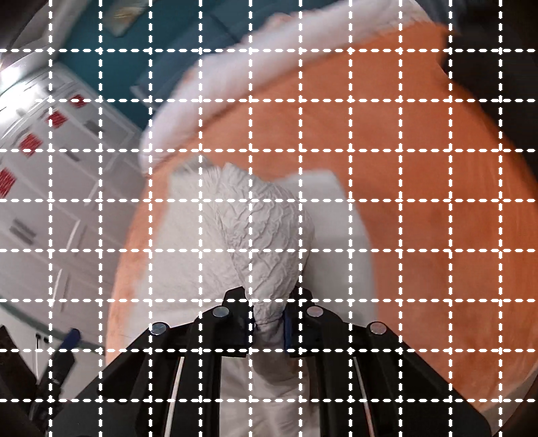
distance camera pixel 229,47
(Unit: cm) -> Roughly 117 cm from the viewpoint.
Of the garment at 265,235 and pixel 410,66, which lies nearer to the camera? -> Pretty sure it's the garment at 265,235.
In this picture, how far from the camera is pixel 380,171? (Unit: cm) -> 25 cm from the camera.
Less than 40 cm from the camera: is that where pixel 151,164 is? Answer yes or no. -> no
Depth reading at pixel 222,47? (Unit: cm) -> It's about 118 cm away.
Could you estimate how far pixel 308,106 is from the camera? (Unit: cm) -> Roughly 45 cm from the viewpoint.
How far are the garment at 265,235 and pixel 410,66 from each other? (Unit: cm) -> Best guess: 54 cm.
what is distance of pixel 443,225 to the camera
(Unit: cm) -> Estimated at 16 cm.
